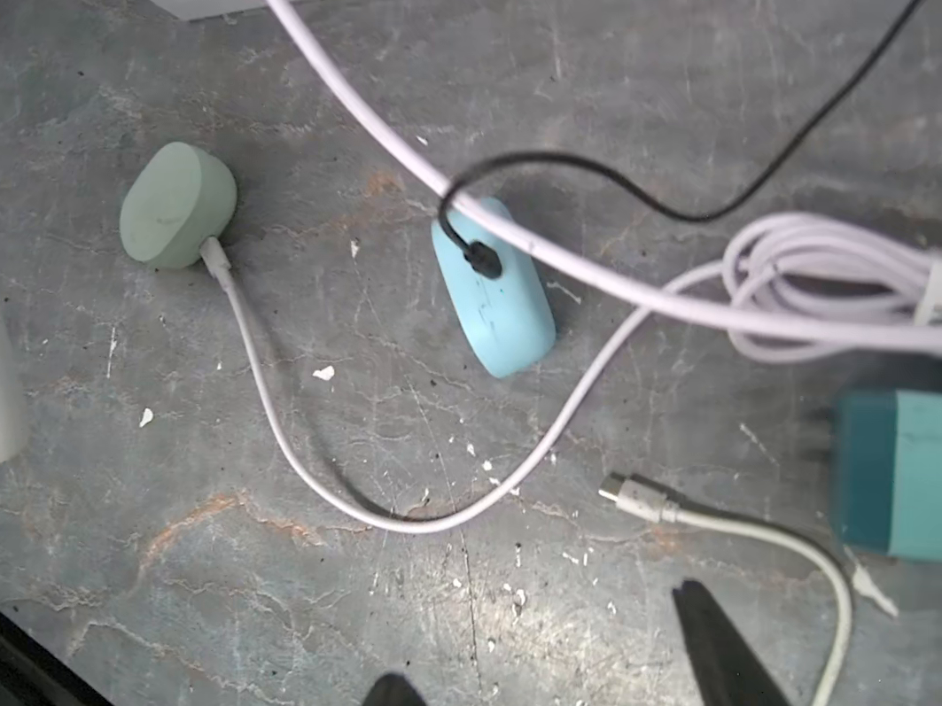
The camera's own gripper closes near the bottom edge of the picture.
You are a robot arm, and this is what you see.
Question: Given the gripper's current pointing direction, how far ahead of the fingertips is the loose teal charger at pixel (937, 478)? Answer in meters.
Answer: 0.073 meters.

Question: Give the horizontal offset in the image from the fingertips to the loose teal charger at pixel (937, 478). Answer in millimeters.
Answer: 110 millimeters right, approximately.

